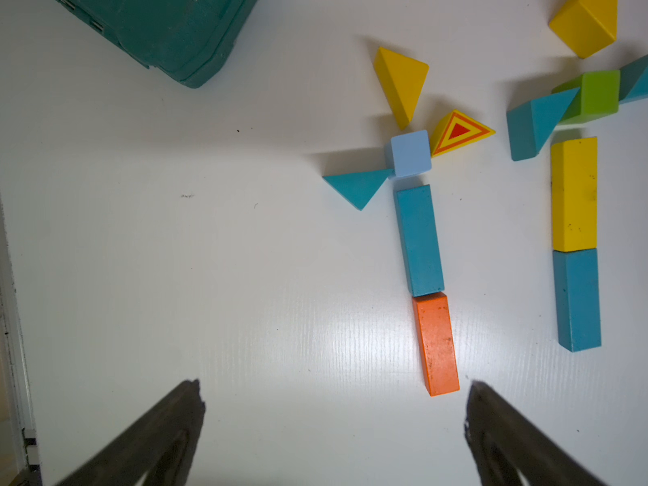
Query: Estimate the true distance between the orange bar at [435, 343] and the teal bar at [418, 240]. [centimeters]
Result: Somewhere around 9.1 centimeters.
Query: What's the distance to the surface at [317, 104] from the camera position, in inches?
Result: The surface at [317, 104] sits about 9.3 inches away.
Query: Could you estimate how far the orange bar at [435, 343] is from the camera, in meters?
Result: About 0.247 meters.
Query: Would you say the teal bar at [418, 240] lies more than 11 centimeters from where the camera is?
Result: yes
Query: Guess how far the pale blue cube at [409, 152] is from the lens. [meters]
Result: Around 0.212 meters.
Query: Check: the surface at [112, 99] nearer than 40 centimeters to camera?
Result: yes
